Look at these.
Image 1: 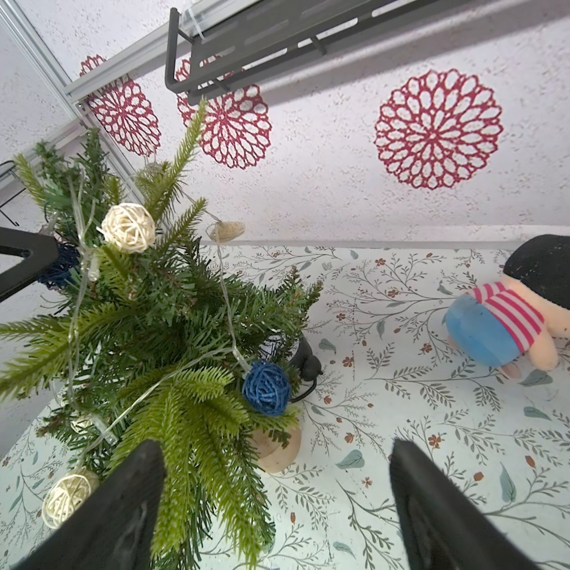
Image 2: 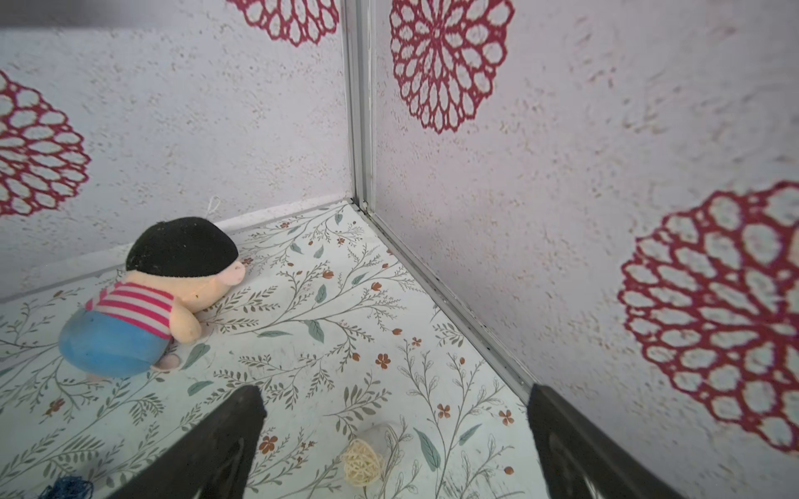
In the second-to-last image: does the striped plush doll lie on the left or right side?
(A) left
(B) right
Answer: B
